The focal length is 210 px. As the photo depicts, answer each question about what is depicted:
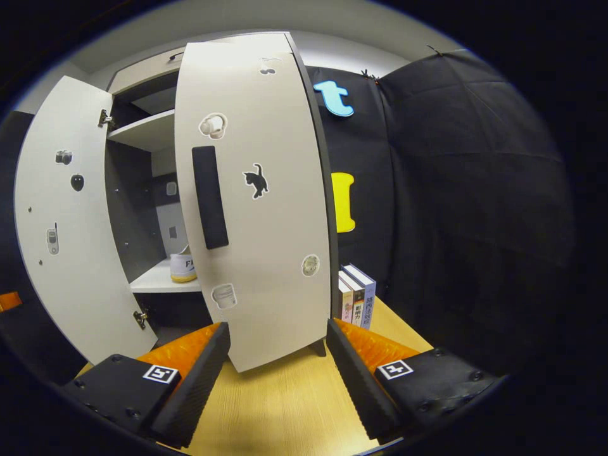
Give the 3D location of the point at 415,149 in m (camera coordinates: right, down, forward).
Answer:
(0.575, -0.440, 0.833)

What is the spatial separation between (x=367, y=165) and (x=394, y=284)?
76.3cm

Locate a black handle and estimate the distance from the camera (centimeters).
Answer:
(209, 197), 24.9 centimeters

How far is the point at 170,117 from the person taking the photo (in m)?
0.33

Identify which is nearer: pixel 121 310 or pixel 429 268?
pixel 121 310

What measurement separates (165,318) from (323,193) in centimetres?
62.9

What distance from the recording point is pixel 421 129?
0.75 meters

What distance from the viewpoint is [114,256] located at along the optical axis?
29.9cm

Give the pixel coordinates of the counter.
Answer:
[278, 405]

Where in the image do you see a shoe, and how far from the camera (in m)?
(182, 267), 0.374 m

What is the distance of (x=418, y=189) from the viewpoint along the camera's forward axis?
0.88 metres

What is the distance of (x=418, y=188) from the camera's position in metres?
0.88

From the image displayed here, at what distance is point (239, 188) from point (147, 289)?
349 millimetres

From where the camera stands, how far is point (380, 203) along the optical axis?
101.3 cm

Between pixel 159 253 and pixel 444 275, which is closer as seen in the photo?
pixel 159 253

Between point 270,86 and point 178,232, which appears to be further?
point 178,232

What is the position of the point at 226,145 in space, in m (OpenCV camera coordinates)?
(-0.112, -0.142, 0.265)

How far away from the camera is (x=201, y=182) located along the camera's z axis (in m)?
0.24

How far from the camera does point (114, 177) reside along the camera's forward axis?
32.6 centimetres

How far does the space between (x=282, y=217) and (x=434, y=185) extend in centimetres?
81.6
